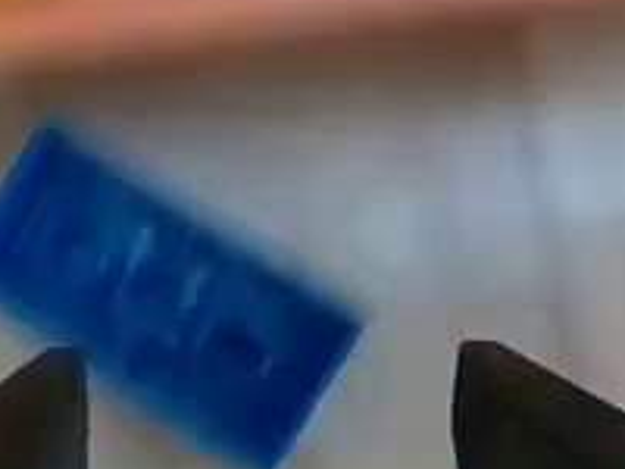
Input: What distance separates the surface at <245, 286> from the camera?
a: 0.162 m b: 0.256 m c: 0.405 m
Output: a
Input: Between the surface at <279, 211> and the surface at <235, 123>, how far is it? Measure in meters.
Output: 0.019 m
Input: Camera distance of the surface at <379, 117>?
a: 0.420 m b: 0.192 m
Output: b
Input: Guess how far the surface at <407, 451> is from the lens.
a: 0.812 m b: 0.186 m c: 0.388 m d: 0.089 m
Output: b
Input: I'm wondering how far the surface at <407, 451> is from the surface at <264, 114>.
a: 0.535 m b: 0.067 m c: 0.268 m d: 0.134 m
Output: b
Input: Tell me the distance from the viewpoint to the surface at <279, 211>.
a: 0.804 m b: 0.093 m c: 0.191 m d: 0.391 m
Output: c
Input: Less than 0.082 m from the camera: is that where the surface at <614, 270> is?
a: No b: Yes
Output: a
